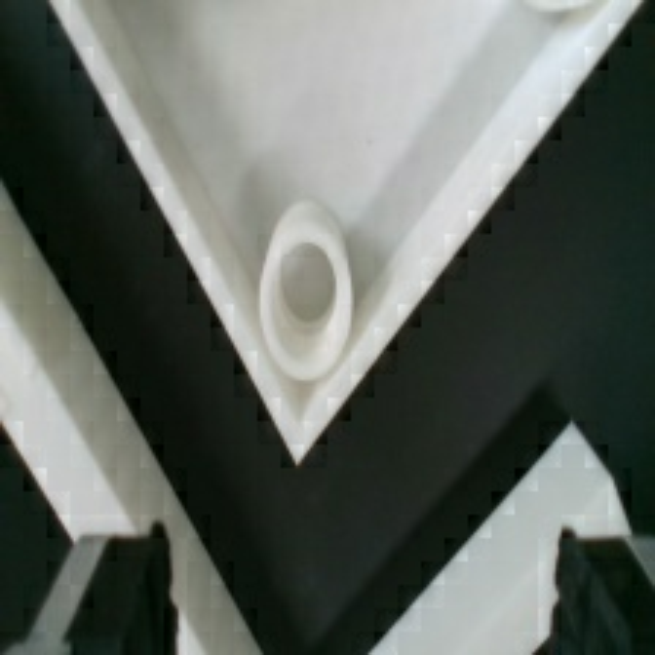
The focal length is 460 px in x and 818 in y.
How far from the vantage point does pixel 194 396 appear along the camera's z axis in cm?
19.4

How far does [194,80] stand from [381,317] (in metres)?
0.086

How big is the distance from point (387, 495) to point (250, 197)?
0.309 feet

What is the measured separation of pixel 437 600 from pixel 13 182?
0.197m

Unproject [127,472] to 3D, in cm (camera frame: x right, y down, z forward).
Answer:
(-7.9, 3.2, 17.8)

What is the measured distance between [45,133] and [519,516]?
20.9cm

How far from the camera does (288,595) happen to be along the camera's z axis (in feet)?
0.698

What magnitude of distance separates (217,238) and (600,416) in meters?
0.169

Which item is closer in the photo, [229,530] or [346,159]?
[346,159]

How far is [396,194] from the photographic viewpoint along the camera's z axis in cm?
18.4

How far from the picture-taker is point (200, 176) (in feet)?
0.585

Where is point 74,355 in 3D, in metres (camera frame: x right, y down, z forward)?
(-0.099, 0.007, 0.178)

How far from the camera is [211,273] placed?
0.161m

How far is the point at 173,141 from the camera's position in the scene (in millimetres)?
171

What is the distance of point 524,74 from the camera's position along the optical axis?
6.95 inches

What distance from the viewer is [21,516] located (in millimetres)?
203

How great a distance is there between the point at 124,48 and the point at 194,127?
0.027m

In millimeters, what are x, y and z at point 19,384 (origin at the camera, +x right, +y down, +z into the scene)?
(-112, 13, 166)

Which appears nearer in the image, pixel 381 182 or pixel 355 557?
pixel 381 182

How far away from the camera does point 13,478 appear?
0.199 meters

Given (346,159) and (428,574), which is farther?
(428,574)
